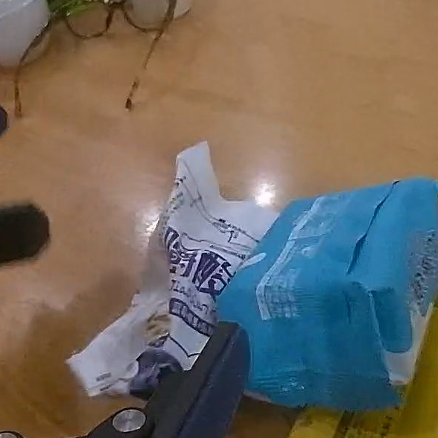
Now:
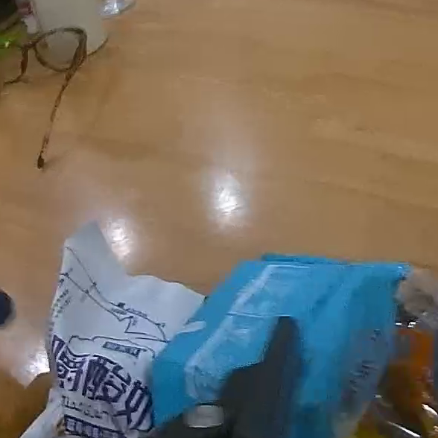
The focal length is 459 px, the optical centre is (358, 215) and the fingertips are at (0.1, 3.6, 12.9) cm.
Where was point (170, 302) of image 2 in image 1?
[262, 222]
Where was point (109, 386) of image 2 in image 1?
[216, 280]
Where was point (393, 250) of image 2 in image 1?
out of view
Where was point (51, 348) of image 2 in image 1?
[164, 238]
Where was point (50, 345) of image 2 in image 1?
[163, 235]
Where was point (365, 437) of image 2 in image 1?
[434, 337]
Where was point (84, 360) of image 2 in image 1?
[196, 252]
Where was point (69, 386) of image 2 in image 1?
[181, 272]
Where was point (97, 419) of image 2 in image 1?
[198, 310]
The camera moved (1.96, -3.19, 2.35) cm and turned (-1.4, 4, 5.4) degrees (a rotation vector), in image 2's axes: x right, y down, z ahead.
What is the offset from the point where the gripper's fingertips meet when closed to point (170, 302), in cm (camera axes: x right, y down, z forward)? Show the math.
Match in image 1: (262, 222)
Lens distortion: large, but it mostly cancels out here
Without the rotation = (262, 222) rotated by (1.4, -4, -5.4) degrees = (229, 222)
Disparity in y = 222 - 302 = -80 px
Pixels from centre = 222 - 215 = 7 px
Depth = (focal length · move down - pixels from centre · move ahead) / disparity = (459 · (-3.19) - 7 · 2.35) / (-80) = (-1464.21 - 16.45) / (-80) = -1480.66 / (-80) = 18.5 cm
Right of the camera ≈ -8.1 cm
Down from the camera ≈ 3.8 cm
From the fingertips = (right, down, depth) - fingertips = (-8.1, 3.8, 18.5) - (0.1, 3.6, 12.9) = (-8.2, 0.2, 5.6) cm
If I closed now, would that point be between the fingertips? no
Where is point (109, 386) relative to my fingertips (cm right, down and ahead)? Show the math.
Match in image 1: (216, 280)
Lens distortion: too large to triangulate
Estimated depth ≈ 13.0 cm
Right of the camera ≈ -8.4 cm
Down from the camera ≈ 5.8 cm
From the fingertips = (right, down, depth) - fingertips = (-8.4, 5.8, 13.0) - (0.1, 3.6, 12.9) = (-8.5, 2.2, 0.1) cm
If I closed now, would that point be between the fingertips? no
